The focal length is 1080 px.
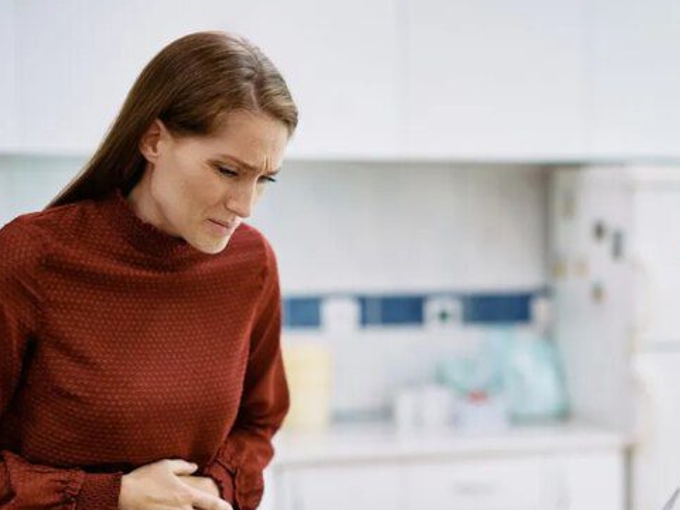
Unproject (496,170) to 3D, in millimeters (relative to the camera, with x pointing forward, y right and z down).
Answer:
(3711, 544, -295)

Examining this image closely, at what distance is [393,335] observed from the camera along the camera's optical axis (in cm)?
365

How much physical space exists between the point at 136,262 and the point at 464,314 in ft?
7.35

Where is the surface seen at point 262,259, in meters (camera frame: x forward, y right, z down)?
(1.74, -0.12, 0.01)

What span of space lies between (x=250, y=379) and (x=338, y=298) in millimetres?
1784

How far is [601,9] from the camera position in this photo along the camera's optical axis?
11.0ft

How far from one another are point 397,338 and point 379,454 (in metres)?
0.64

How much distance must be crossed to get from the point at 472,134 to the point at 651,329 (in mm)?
805

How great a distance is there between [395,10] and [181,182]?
1.82 metres

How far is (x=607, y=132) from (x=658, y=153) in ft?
0.64

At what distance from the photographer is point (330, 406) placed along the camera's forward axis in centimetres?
356

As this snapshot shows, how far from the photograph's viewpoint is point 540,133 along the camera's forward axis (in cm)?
332

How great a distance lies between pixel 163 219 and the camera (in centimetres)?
159

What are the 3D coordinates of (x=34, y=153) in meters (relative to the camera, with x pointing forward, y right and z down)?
(3.02, -0.83, -0.28)

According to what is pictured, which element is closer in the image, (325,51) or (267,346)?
(267,346)

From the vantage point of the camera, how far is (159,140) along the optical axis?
1.55 meters

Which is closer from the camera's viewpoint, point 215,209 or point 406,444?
point 215,209

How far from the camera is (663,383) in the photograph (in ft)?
10.5

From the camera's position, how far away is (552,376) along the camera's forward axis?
3.58 m

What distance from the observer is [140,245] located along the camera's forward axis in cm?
158

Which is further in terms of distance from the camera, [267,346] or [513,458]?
[513,458]
